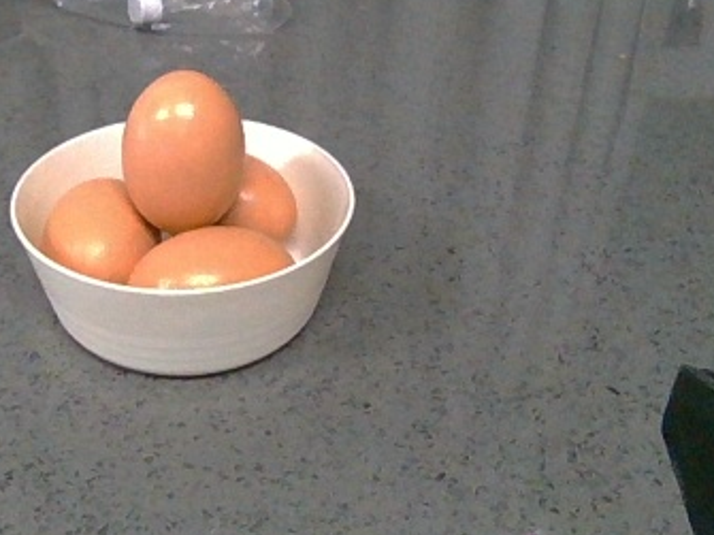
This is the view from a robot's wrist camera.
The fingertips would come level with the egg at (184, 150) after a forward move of 173 millimeters.
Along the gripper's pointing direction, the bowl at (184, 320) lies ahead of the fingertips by 128 millimeters.
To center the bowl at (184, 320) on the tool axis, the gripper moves 25 millimeters to the left and 90 millimeters down.
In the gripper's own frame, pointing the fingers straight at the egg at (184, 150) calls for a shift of 26 millimeters to the left and 55 millimeters down.
